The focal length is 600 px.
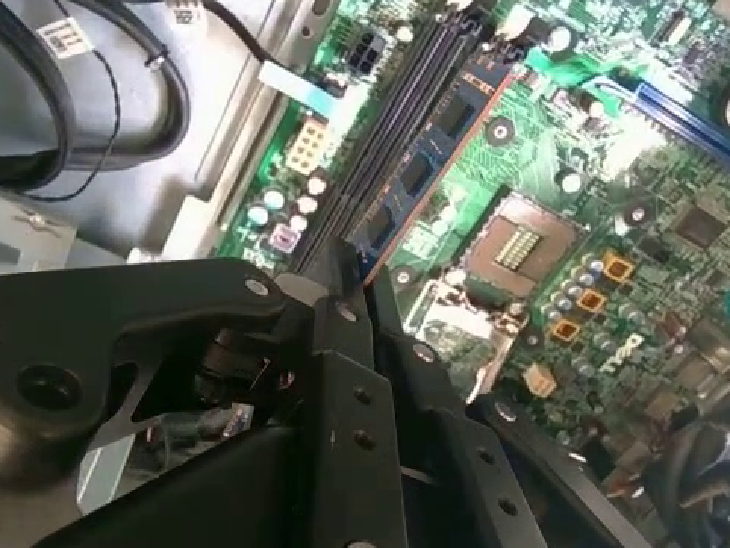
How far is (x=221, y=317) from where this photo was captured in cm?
9.8

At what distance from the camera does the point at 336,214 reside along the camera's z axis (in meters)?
0.252

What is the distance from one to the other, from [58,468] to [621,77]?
24.3cm

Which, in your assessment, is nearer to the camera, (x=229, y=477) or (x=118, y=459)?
(x=229, y=477)

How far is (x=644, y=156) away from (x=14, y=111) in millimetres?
262

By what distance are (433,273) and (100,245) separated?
155 millimetres

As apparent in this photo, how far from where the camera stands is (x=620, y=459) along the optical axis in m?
0.309

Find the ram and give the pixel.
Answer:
(429, 161)

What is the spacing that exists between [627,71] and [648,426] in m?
0.178

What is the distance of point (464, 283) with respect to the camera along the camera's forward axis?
0.917ft

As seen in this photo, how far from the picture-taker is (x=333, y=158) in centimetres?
24.1

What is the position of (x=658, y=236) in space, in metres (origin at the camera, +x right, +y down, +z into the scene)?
(0.132, -0.016, 0.278)

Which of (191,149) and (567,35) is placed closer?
(567,35)

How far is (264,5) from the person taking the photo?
23.2 cm

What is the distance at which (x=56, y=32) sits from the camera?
0.221m

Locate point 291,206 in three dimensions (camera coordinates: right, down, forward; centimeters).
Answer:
(-3.1, -2.8, 25.1)

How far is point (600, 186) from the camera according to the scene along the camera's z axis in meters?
0.264

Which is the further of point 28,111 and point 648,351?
point 648,351
